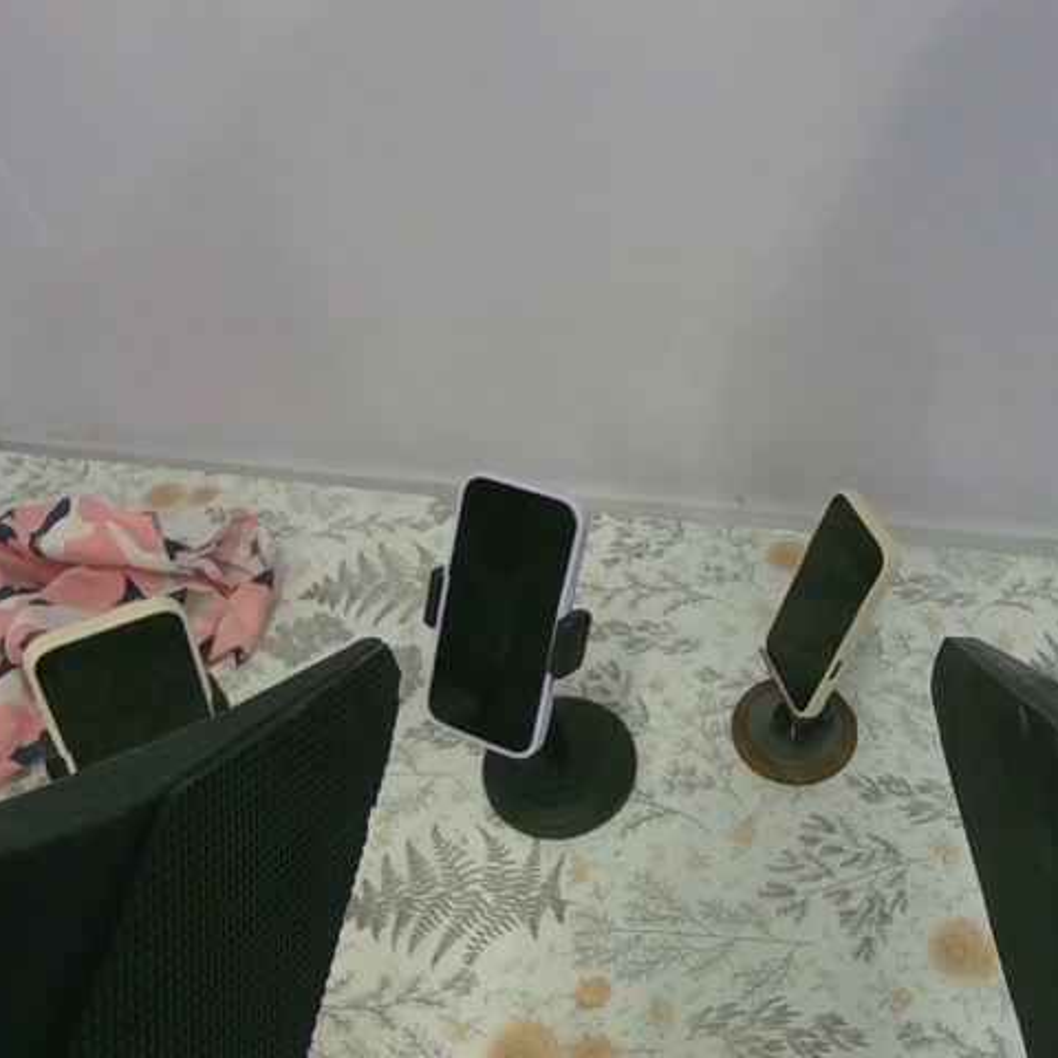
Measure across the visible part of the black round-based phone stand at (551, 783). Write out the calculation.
True size ≈ 10.7 cm
Edges: (506, 821), (624, 725)
Size in pixels = √((624 - 506)² + (821 - 725)²) = 152 px
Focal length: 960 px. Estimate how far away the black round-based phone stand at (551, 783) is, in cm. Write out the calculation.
Distance = focal length · true size / size in pixels = 960 · 10.7 / 152 = 67.6 cm
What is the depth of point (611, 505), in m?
0.90
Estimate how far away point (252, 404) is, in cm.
90.7
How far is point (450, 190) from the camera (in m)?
0.71
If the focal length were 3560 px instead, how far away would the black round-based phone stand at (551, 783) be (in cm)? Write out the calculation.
Distance = focal length · true size / size in pixels = 3560 · 10.7 / 152 = 250.6 cm
